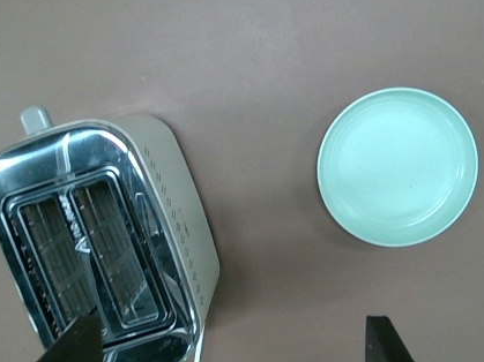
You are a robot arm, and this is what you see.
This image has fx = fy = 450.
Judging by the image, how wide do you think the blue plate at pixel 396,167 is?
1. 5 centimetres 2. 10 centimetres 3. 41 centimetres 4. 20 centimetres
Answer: 4. 20 centimetres
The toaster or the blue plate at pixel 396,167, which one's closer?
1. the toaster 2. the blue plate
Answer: 1. the toaster
